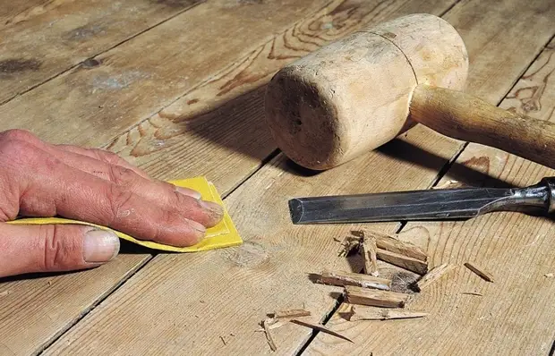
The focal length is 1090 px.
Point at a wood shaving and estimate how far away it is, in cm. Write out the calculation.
Pixel: (320, 328)
Edge pixels: (293, 319), (352, 340)
Size in the image = √((352 − 293)² + (340 − 319)²) = 63 px
Physical size ≈ 2.8 cm
Depth = focal length × physical size ÷ size in the image = 1090 × 2.8 ÷ 63 = 48.4 cm
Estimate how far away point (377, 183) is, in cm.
58.3
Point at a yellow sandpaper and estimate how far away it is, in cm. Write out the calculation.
Pixel: (212, 234)
Edge pixels: (8, 222), (232, 222)
Size in the image = 232 − 8 = 224 px
Physical size ≈ 11.0 cm
Depth = focal length × physical size ÷ size in the image = 1090 × 11.0 ÷ 224 = 53.5 cm
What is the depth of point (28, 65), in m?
0.698
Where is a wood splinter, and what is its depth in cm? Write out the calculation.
Pixel: (382, 314)
Edge pixels: (352, 314), (427, 314)
Size in the image = 427 − 352 = 75 px
Physical size ≈ 3.4 cm
Depth = focal length × physical size ÷ size in the image = 1090 × 3.4 ÷ 75 = 49.4 cm
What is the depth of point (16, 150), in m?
0.505
